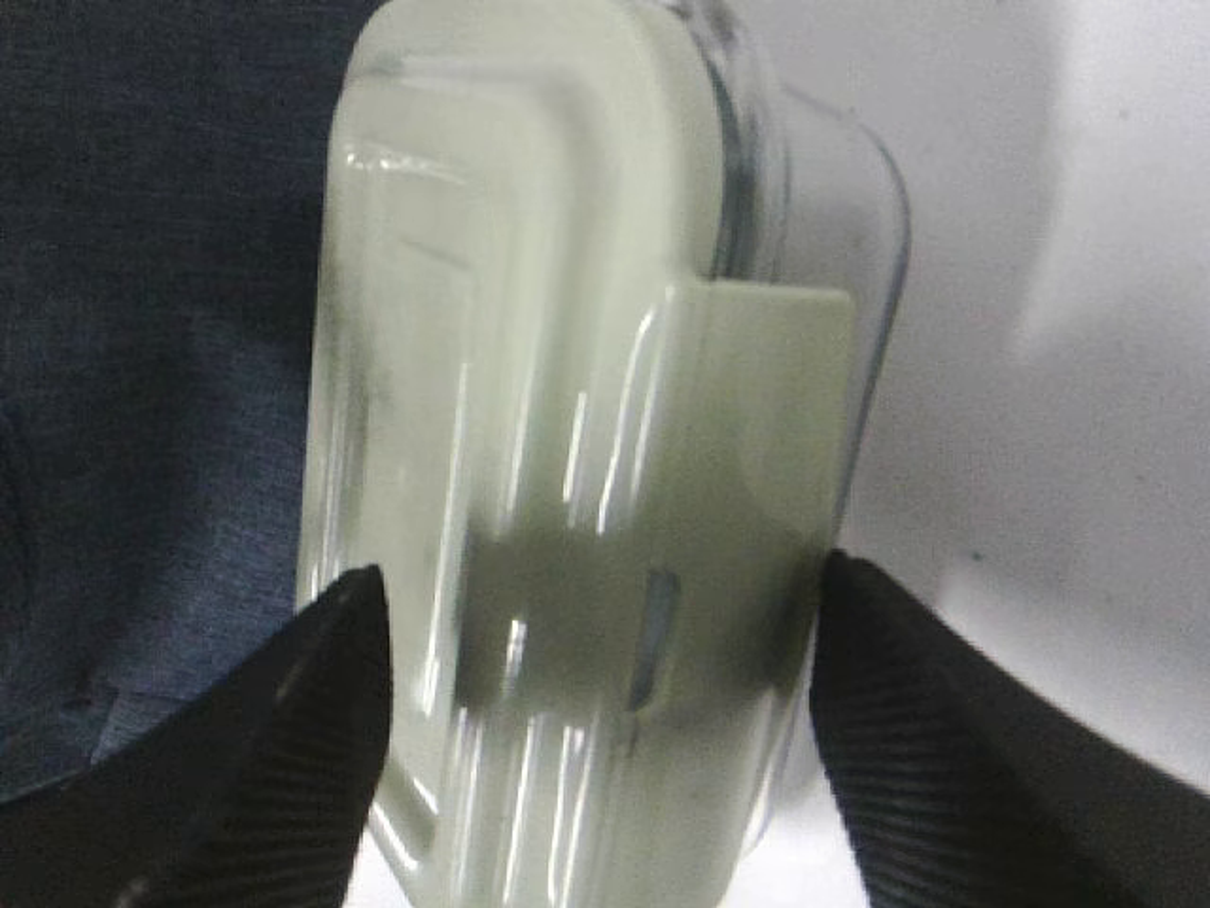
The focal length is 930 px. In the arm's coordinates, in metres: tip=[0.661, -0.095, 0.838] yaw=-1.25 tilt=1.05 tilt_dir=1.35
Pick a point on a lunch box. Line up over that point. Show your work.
Lunch box: pixel (566, 473)
Going straight down, the gripper lands at: (600, 614)
Error right in the picture ≈ 0.009 m (as if seen from straight overhead; perspective puts the point's pixel left of the landing spot)
Error up in the picture ≈ 0.019 m
Picture right, in the arm's axes = (cos(yaw), sin(yaw)) = (cos(-1.25), sin(-1.25)) = (0.315, -0.949)
Picture up, in the arm's axes = (-sin(yaw), cos(yaw)) = (0.949, 0.315)
Move = error right * picture right + error up * picture up = 0.009 * (0.315, -0.949) + 0.019 * (0.949, 0.315) = (0.021, -0.003) m
New position = tip + move = (0.661, -0.095) + (0.021, -0.003) = (0.682, -0.098) m
Length of the move = sqrt(0.021^2 + (-0.003)^2) = 0.021 m
Lined up already (within 0.02 m)? 0.021 >= 0.02, so no
